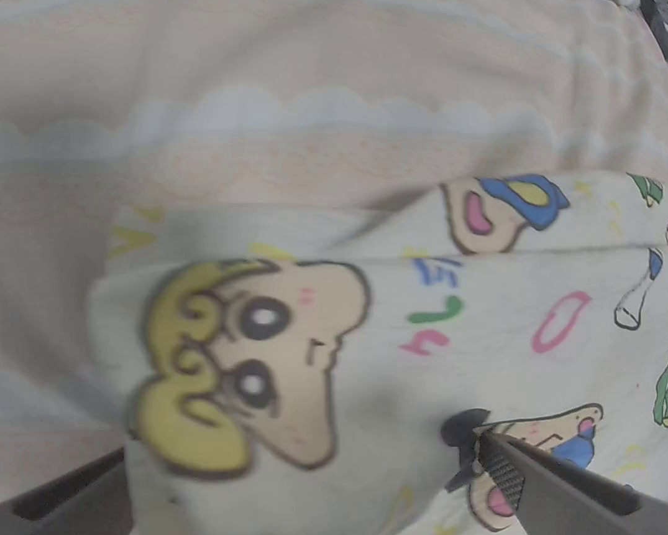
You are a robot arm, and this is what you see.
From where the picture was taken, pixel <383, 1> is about 4.9 in away.
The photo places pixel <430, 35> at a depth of 5.0 in.
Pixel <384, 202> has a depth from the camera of 4.0 in.
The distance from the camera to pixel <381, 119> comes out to 4.2 in.
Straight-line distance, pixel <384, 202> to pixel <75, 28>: 5.3 in.
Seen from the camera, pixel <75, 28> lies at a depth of 3.3 in.
